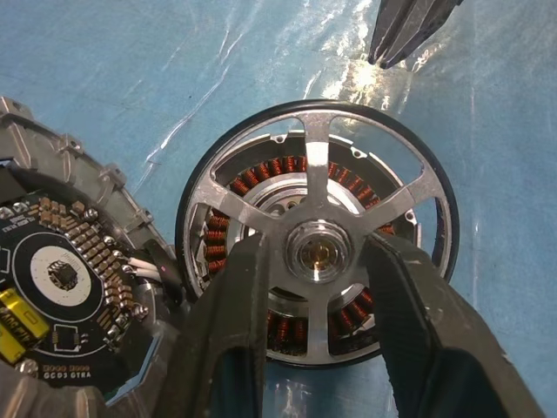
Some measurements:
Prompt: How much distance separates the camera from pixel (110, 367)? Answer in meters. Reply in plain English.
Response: Estimated at 0.087 m.

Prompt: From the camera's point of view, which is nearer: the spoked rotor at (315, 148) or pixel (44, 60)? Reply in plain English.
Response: It's the spoked rotor at (315, 148).

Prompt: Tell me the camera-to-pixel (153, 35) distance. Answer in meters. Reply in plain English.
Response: It's roughly 0.240 m from the lens.

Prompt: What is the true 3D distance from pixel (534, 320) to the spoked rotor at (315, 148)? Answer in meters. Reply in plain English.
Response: Estimated: 0.139 m.

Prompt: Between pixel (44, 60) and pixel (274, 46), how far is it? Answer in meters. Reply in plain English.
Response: My estimate is 0.154 m.

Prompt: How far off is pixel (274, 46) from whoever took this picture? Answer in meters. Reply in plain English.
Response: Its depth is about 0.241 m.

